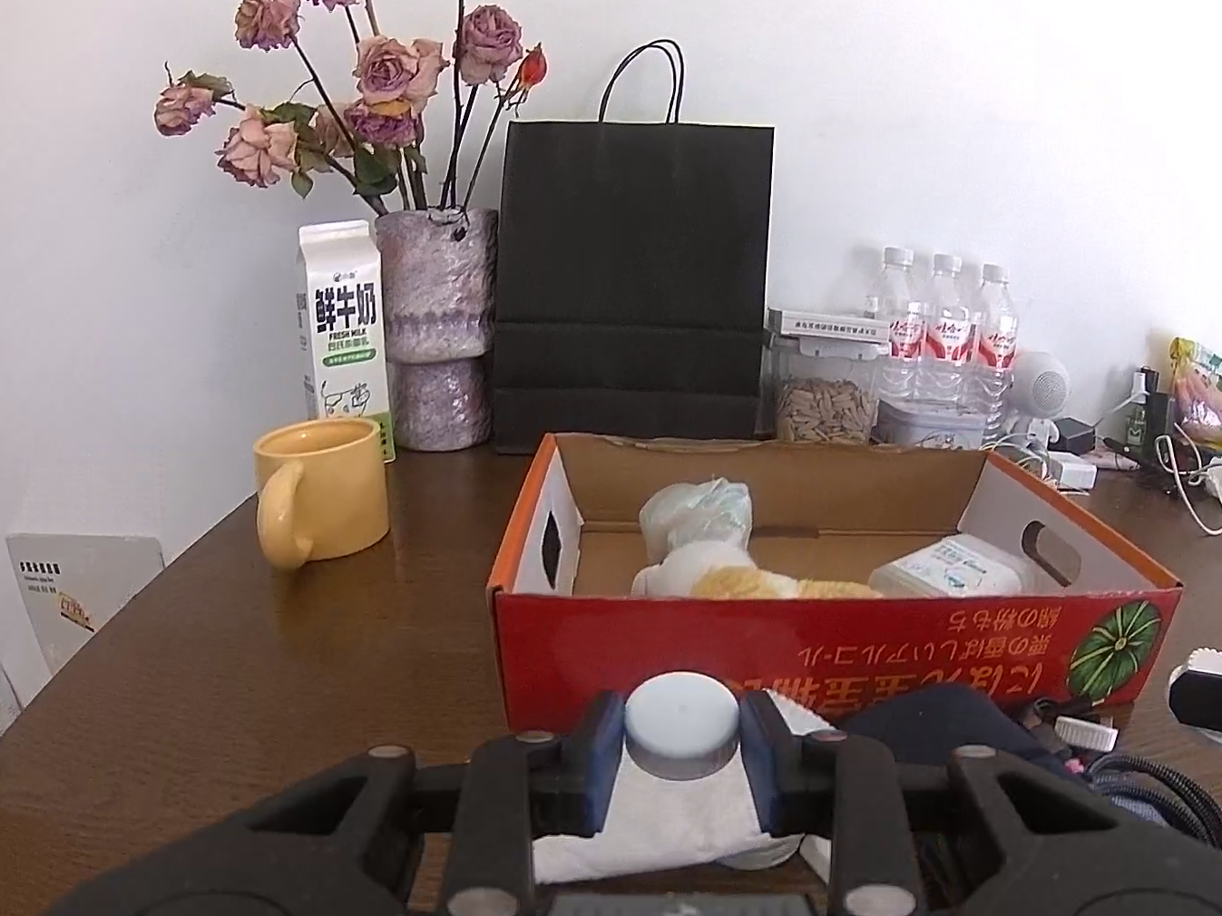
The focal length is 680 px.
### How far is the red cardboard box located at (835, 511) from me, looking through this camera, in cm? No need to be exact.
49cm.

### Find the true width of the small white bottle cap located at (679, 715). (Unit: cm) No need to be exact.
2cm.

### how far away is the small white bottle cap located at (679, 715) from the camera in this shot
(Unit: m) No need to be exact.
0.13m.

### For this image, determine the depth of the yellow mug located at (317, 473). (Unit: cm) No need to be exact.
39cm.

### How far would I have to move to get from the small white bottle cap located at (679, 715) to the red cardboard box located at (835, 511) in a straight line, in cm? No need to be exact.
38cm.

